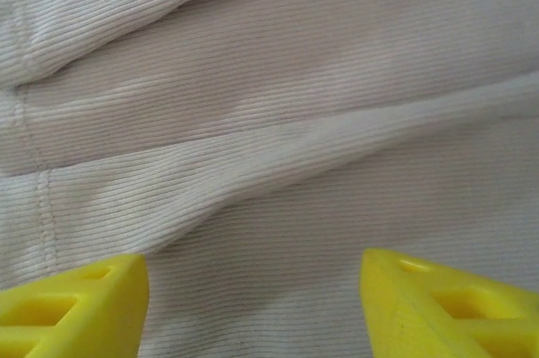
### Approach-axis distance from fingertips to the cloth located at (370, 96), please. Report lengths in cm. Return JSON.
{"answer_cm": 4.4}

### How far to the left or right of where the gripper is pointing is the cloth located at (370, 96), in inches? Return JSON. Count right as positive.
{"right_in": 1.4}

